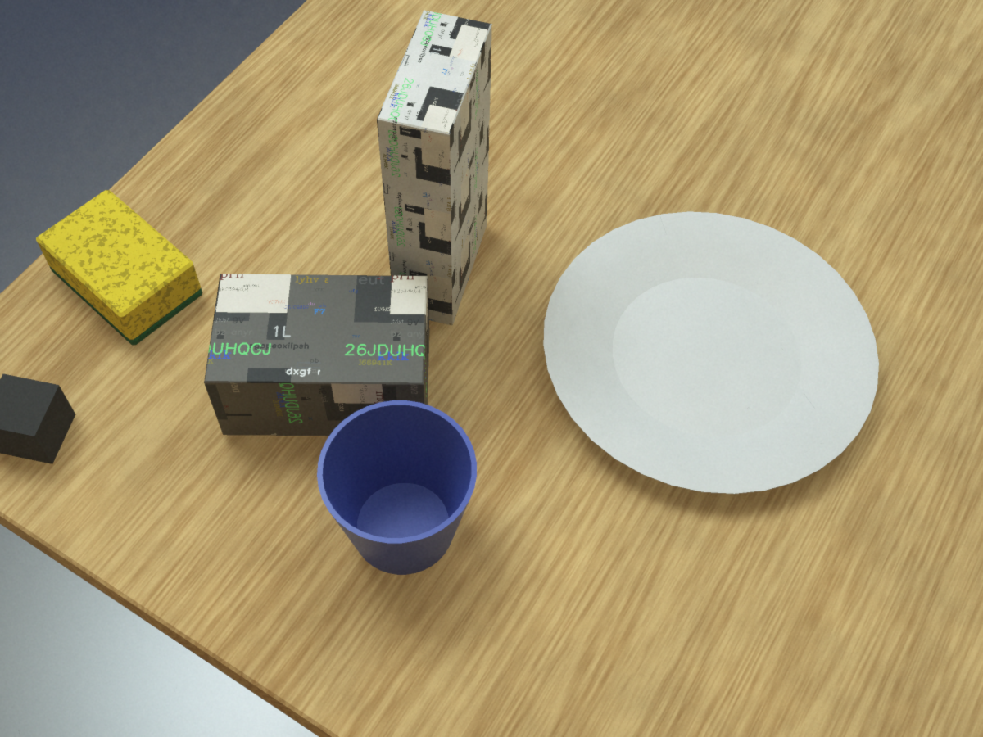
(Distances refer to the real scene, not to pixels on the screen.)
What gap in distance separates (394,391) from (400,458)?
0.042 m

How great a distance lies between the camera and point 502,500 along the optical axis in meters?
0.734

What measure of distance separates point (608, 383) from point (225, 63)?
1.544 metres

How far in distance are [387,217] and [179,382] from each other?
0.183 meters

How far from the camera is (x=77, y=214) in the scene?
800mm

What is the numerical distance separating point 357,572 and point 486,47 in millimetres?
321

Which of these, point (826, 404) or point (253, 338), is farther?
point (826, 404)

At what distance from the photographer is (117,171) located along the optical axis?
1.966 m

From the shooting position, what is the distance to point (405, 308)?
72.8cm

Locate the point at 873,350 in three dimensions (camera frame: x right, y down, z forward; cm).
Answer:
(25.2, -1.2, 77.7)

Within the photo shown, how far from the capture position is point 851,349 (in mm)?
781

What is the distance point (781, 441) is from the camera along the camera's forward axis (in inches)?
29.47

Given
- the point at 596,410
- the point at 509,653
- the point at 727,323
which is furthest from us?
the point at 727,323

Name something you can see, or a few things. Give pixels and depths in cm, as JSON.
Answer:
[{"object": "cup", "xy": [398, 482], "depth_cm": 73.4}, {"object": "cube", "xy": [33, 418], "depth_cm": 71.6}]

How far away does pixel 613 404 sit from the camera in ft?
2.499

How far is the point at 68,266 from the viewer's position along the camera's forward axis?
0.778 metres

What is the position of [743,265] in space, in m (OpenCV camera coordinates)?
(0.176, -0.072, 0.823)
